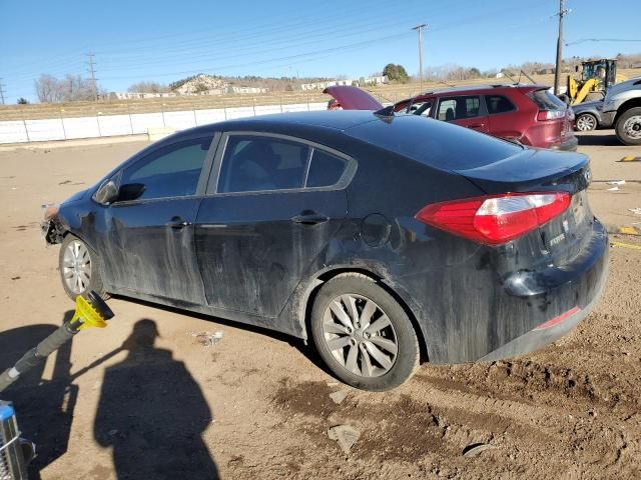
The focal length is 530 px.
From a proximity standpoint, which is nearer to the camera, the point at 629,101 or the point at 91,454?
the point at 91,454

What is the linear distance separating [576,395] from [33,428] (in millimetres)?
3110

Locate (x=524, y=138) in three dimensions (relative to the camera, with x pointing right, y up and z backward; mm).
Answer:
(3515, 1753, -9133)

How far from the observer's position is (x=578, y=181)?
10.0 feet

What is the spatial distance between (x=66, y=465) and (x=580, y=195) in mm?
3208

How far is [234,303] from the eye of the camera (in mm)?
3629

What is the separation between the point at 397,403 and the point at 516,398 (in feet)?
2.23

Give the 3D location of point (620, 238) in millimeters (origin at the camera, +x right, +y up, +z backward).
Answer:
(3219, 16, -5684)

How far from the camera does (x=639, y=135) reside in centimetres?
1320

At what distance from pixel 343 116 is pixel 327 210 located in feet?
3.18

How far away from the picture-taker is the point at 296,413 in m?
3.10

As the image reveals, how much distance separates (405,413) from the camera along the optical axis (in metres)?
2.99

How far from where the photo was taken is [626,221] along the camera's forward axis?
6.30m

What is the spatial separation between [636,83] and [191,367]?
13109 millimetres

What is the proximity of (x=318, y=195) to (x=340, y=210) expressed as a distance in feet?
0.63

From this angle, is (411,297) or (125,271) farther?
(125,271)

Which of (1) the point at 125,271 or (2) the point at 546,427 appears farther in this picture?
(1) the point at 125,271

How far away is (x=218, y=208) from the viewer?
11.8ft

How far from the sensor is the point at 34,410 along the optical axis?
323cm

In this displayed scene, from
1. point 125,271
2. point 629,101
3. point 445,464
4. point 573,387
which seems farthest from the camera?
point 629,101

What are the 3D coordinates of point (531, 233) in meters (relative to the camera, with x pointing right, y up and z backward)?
(1.07, 0.03, -2.69)

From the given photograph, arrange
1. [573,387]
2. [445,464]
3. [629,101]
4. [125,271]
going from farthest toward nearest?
[629,101]
[125,271]
[573,387]
[445,464]

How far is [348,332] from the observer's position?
10.3 ft
